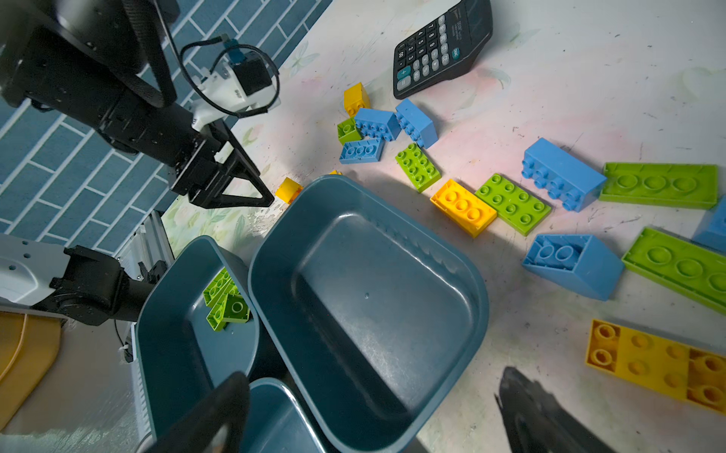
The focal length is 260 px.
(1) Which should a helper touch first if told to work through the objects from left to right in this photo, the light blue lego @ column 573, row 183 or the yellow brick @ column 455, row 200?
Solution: The yellow brick.
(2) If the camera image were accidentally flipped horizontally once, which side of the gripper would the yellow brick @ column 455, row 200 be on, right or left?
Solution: Left.
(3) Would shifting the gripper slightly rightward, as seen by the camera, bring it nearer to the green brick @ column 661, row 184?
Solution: Yes.
